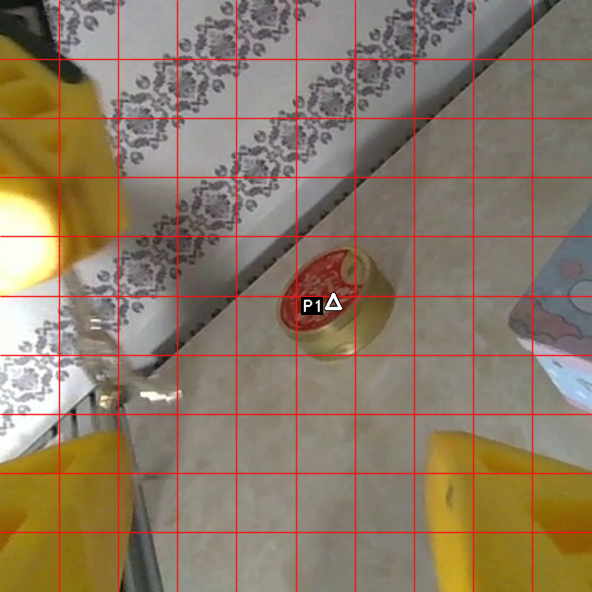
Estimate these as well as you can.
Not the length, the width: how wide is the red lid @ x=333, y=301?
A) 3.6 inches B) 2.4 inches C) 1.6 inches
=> A
